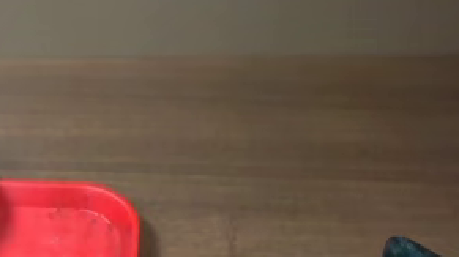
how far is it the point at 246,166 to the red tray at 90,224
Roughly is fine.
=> 14 centimeters
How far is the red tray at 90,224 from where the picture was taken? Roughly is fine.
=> 36 centimeters
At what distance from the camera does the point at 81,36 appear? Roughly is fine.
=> 59 centimeters
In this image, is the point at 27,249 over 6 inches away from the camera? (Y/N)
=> Y
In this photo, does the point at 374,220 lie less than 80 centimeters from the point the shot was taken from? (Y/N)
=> Y
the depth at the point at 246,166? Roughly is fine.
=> 45 centimeters
